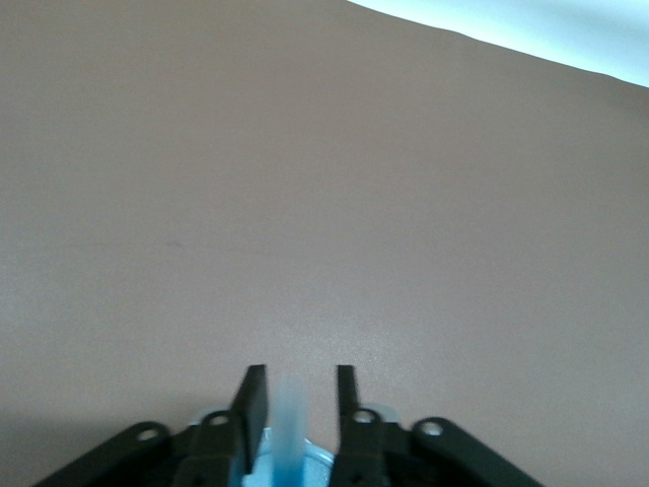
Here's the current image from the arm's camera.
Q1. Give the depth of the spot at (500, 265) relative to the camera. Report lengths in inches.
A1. 13.5

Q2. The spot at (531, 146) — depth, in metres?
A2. 0.400

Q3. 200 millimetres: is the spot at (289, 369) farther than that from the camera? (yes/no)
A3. Yes

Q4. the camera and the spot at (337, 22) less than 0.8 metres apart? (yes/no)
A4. Yes

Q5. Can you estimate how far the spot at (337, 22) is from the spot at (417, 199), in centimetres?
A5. 21.5

